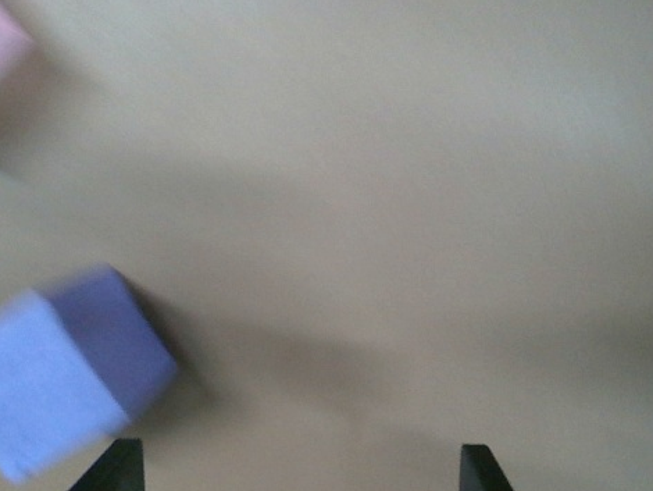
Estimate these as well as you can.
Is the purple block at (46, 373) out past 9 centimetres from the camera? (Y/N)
Y
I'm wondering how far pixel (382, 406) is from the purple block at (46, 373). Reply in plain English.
The distance separating the purple block at (46, 373) and pixel (382, 406) is roughly 14.7 centimetres.
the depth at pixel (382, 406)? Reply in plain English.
Seen from the camera, pixel (382, 406) lies at a depth of 25.6 centimetres.
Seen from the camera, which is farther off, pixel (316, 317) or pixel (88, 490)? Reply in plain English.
Between pixel (316, 317) and pixel (88, 490), the object deeper in the scene is pixel (316, 317).
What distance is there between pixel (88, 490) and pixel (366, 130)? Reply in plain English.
Measured point to point, pixel (88, 490) and pixel (366, 130) are 17.5 centimetres apart.
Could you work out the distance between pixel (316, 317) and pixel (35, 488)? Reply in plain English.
Going straight from pixel (316, 317) to pixel (35, 488) covers 18.2 centimetres.
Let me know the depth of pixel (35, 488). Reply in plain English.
The scene depth at pixel (35, 488) is 28.4 centimetres.
